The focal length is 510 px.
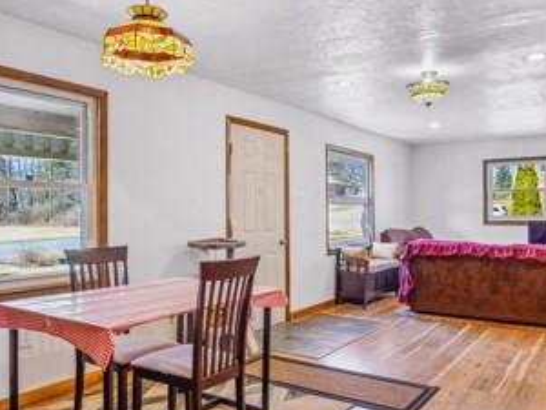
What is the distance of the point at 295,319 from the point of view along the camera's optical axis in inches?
216

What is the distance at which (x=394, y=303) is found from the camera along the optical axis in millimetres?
6274

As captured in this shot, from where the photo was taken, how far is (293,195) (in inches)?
226

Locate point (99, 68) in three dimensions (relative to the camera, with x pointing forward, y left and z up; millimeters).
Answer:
(3697, 1227, 968)

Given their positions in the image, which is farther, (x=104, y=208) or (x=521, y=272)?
(x=521, y=272)

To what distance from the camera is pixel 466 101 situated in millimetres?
5378

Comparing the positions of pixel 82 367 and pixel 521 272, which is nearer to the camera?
pixel 82 367

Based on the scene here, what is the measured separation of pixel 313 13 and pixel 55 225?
219 cm

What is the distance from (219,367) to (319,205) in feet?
12.8

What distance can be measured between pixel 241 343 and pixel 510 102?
4.37 meters

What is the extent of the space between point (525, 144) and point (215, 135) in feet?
18.7

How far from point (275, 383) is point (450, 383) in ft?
3.93

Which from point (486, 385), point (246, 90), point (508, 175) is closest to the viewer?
point (486, 385)

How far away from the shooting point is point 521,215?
8047 millimetres

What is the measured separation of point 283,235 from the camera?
5511 millimetres

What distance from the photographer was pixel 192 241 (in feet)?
14.2

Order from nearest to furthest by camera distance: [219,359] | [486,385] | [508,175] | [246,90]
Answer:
[219,359], [486,385], [246,90], [508,175]

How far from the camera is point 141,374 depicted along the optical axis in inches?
98.0

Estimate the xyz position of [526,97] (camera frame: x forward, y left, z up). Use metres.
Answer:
(5.18, -2.64, 1.11)

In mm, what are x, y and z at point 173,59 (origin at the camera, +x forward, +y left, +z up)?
(2457, 467, 691)

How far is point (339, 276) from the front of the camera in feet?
21.1

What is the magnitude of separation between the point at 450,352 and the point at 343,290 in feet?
7.59

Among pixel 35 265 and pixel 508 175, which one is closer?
pixel 35 265
